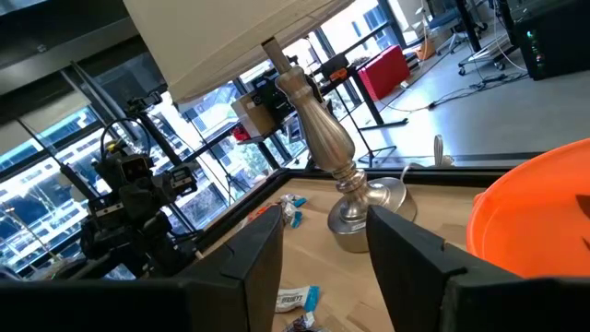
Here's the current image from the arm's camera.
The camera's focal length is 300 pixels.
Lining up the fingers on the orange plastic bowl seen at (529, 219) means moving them 0.144 meters to the right and 0.048 meters down.
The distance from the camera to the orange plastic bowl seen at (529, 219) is 0.200 meters.
